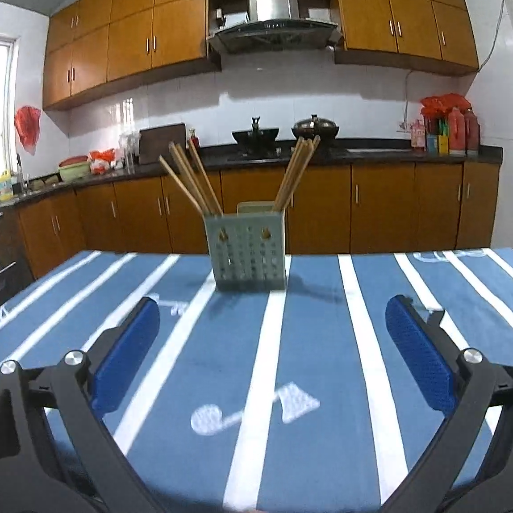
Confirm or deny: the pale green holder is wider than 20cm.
no
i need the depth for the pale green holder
It's 45.5cm away.
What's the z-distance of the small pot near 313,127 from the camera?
167.1cm.
